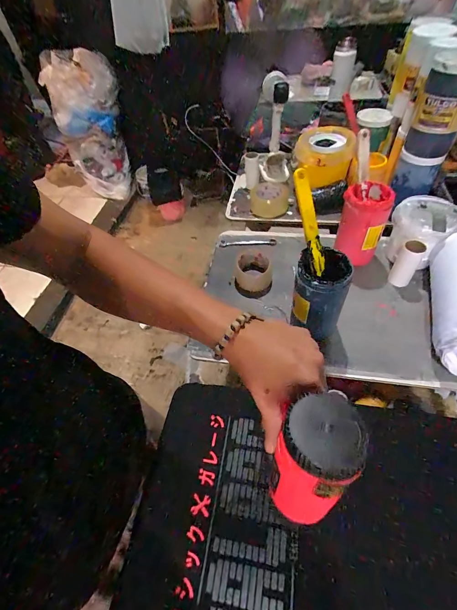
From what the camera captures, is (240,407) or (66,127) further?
(66,127)

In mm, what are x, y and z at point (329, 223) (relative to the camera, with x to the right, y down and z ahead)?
(282, -228, 842)

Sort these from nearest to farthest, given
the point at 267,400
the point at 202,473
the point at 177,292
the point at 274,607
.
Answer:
the point at 267,400
the point at 177,292
the point at 274,607
the point at 202,473

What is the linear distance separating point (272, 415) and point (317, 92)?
1647 mm

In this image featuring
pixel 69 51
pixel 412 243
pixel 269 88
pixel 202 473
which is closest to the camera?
pixel 202 473

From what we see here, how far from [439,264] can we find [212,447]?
0.563 metres

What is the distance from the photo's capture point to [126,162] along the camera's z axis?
84.20 inches

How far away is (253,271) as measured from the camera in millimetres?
735

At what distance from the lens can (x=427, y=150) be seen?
0.737m

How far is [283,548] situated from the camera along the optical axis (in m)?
0.418

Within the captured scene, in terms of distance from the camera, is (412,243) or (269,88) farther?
(269,88)

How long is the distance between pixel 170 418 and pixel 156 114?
6.379ft

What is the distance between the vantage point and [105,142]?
6.261 feet

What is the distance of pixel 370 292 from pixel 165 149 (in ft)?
6.475

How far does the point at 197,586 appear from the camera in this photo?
40.0 cm

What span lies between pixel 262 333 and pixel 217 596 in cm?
36.2

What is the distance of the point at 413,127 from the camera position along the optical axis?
27.27 inches

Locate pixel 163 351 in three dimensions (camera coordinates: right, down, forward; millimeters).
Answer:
(-345, 246, 1584)

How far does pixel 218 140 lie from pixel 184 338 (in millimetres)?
1079

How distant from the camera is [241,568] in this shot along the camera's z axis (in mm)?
409

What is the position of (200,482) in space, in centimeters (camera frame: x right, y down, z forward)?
(-4.4, 28.1, 47.6)

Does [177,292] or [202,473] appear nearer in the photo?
[177,292]

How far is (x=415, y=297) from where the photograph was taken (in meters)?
0.659
